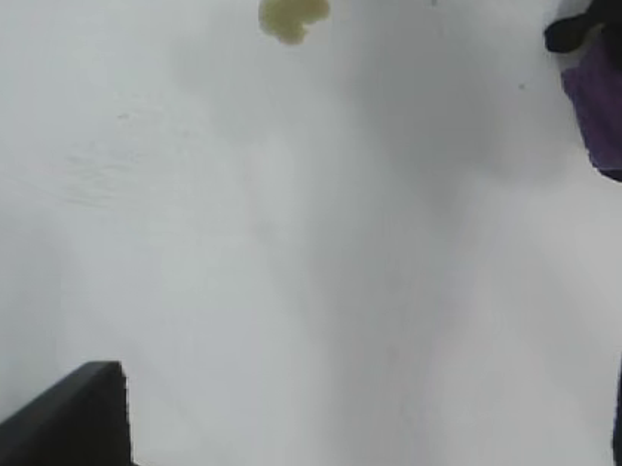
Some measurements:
Q1. Looking at this photo, what's the depth of the spot at 23,273?
A) 0.491 m
B) 0.126 m
C) 0.249 m
D) 0.064 m
A1. A

Q2. What's the z-distance of the spot at 180,411 from the camera?
A) 0.441 m
B) 0.205 m
A2. A

Q3. I need to know which of the spot at 177,77 and the spot at 443,242 is farther from the camera.
A) the spot at 443,242
B) the spot at 177,77
A3. B

Q4. does the spot at 55,224 sit closer to the lens than the spot at 462,236 does
A) No
B) Yes
A4. A

Q5. How far does the spot at 376,156 lie from the point of view of this shot?
A) 0.164 m
B) 0.339 m
A5. B

